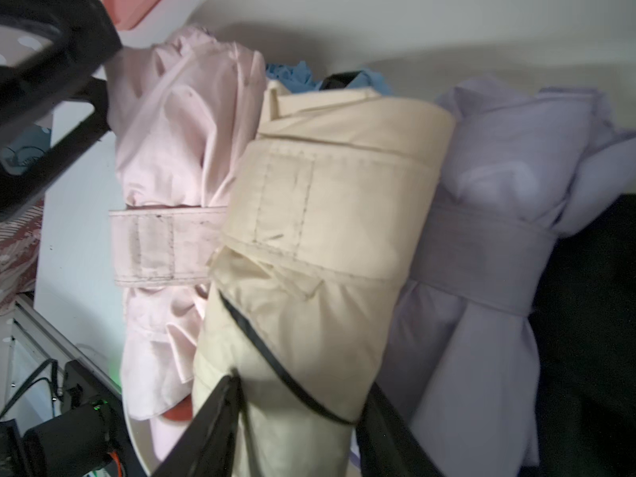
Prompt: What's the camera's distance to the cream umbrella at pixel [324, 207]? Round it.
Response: roughly 7 cm

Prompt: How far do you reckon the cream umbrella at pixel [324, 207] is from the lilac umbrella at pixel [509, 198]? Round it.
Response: roughly 6 cm

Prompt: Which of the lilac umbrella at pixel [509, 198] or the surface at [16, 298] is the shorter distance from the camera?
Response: the lilac umbrella at pixel [509, 198]

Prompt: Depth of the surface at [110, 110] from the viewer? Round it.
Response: roughly 10 cm

